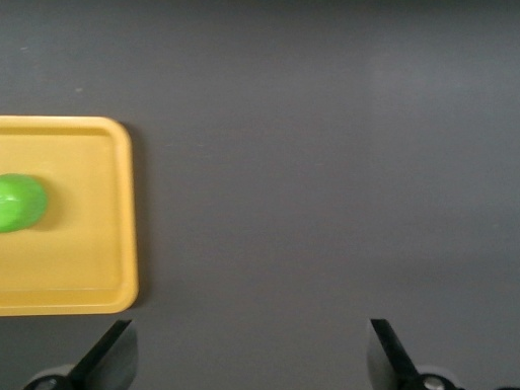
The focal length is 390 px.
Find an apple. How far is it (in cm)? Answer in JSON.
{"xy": [8, 204], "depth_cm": 46.8}
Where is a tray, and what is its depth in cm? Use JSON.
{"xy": [95, 152], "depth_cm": 52.9}
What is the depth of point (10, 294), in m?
0.544
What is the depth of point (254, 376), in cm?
60.0
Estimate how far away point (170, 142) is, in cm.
53.5
